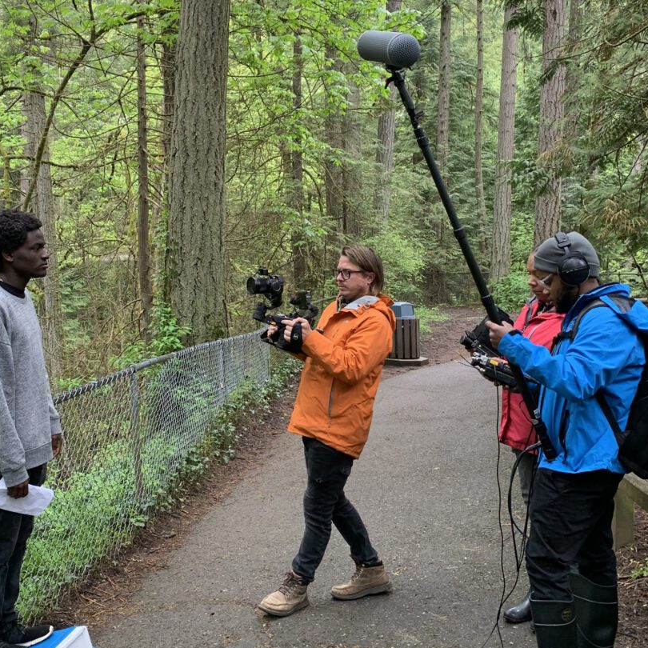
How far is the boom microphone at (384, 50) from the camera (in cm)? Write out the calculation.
Edges: (356, 46), (420, 53)
Real size across the view ≈ 27.9 cm
Size in pixels = sqrt((420 - 356)^2 + (53 - 46)^2) = 64 px
Focal length ≈ 660 px
Distance = focal length * real size / size in pixels = 660 * 27.9 / 64 = 287.7 cm
